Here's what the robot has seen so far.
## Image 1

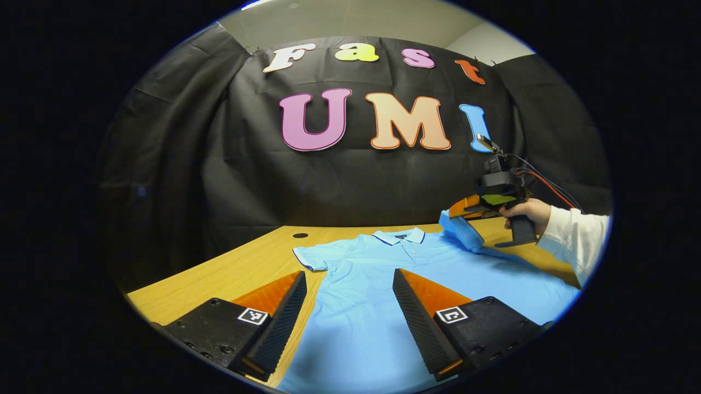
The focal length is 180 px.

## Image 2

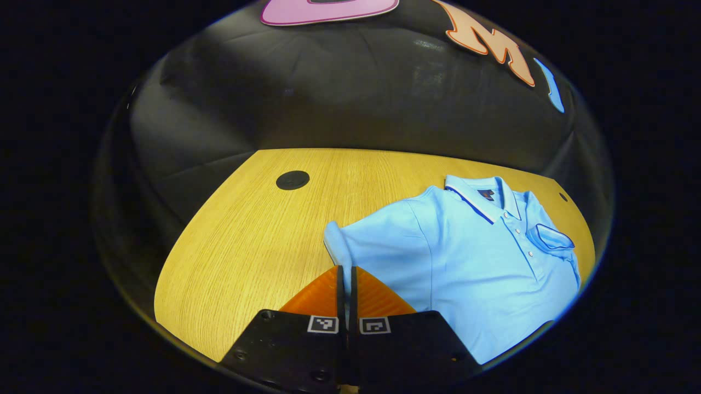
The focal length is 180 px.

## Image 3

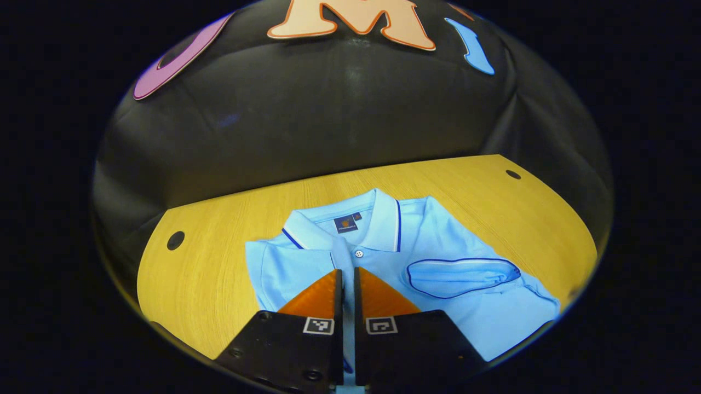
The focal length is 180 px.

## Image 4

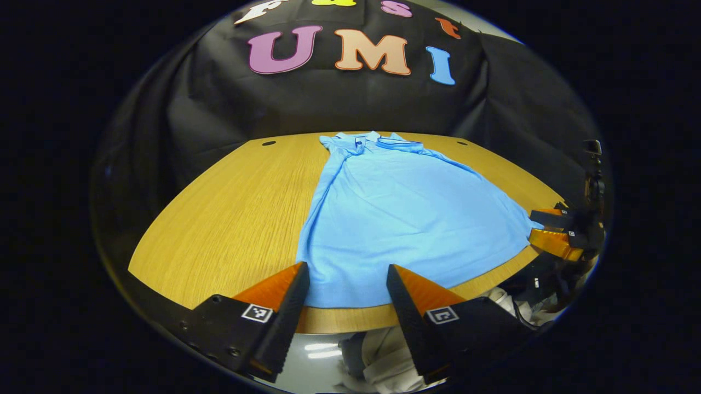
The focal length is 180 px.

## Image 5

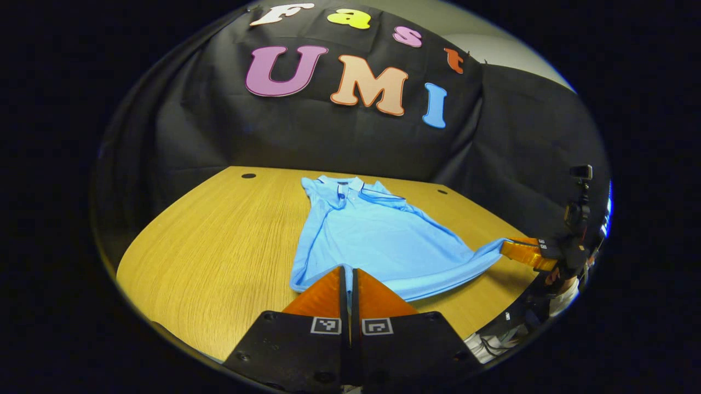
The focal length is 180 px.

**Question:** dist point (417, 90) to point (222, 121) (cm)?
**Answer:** 87.4 centimeters.

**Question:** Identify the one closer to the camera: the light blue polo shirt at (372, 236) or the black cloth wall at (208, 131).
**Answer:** The light blue polo shirt.

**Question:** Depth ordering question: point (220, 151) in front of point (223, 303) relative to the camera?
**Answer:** Nope.

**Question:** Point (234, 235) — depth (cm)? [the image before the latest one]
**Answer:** 18.2 centimeters.

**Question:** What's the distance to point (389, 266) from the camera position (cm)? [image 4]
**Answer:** 14.0 centimeters.

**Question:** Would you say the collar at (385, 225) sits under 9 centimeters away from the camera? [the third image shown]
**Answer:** Nope.

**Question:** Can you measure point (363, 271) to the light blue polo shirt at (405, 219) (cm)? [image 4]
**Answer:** 9.6 centimeters.

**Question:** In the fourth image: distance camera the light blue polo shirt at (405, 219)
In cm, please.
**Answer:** 20.7 centimeters.

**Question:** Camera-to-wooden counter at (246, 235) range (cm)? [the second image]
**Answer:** 17.4 centimeters.

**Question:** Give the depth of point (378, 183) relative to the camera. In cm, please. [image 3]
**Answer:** 32.6 centimeters.

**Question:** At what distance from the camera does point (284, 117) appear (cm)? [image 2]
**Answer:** 28.8 centimeters.

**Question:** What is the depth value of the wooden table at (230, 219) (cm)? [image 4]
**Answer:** 20.8 centimeters.

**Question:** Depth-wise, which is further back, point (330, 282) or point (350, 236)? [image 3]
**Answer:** Point (350, 236).

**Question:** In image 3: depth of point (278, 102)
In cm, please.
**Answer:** 22.4 centimeters.

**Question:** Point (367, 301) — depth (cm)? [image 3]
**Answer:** 9.1 centimeters.

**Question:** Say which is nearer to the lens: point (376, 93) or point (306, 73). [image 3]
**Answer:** Point (306, 73).

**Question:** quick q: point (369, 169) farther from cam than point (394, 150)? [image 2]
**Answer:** Nope.

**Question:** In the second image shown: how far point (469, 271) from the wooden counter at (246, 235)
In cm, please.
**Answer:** 24.9 centimeters.

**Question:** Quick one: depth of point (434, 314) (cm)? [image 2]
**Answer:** 6.1 centimeters.

